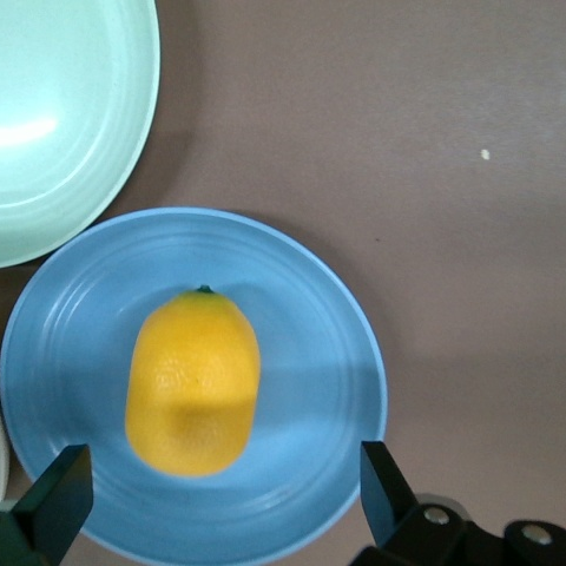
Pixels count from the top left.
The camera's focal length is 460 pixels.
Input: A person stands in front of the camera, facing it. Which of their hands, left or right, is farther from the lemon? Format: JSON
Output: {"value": "left"}
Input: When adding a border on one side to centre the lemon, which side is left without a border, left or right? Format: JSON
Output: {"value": "right"}
